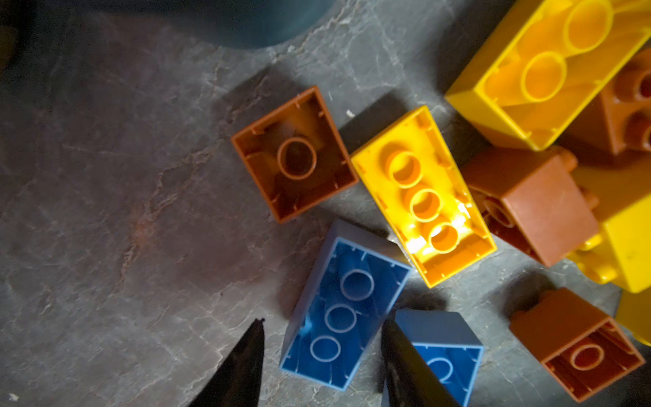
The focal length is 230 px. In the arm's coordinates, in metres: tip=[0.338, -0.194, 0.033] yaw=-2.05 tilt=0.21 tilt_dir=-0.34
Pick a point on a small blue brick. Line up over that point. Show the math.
Small blue brick: at (360, 272)
Going straight down, the gripper lands at: (321, 329)
Offset right in the picture ≈ 0.016 m
Offset up in the picture ≈ 0.023 m
Picture right, in the arm's axes = (cos(yaw), sin(yaw)) = (cos(-2.05), sin(-2.05)) = (-0.461, -0.887)
Picture up, in the arm's axes = (-sin(yaw), cos(yaw)) = (0.887, -0.461)
Move = offset right × picture right + offset up × picture up = 0.016 × (-0.461, -0.887) + 0.023 × (0.887, -0.461) = (0.013, -0.025) m
Goal = tip + move = (0.338, -0.194) + (0.013, -0.025) = (0.351, -0.219) m
Distance to move = √(0.013² + (-0.025)²) = 0.028 m
Lined up already (within 0.02 m)? 0.028 ≥ 0.02, so no
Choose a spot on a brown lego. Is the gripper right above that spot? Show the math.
Brown lego: at (308, 167)
Going straight down, the gripper lands at: (321, 329)
Offset right in the picture ≈ -0.005 m
Offset up in the picture ≈ 0.063 m
Picture right, in the arm's axes = (cos(yaw), sin(yaw)) = (cos(-2.05), sin(-2.05)) = (-0.461, -0.887)
Picture up, in the arm's axes = (-sin(yaw), cos(yaw)) = (0.887, -0.461)
Move = offset right × picture right + offset up × picture up = -0.005 × (-0.461, -0.887) + 0.063 × (0.887, -0.461) = (0.058, -0.025) m
Goal = tip + move = (0.338, -0.194) + (0.058, -0.025) = (0.396, -0.219) m
Distance to move = √(0.058² + (-0.025)²) = 0.063 m
Lined up (within 0.02 m)? 0.063 ≥ 0.02, so no
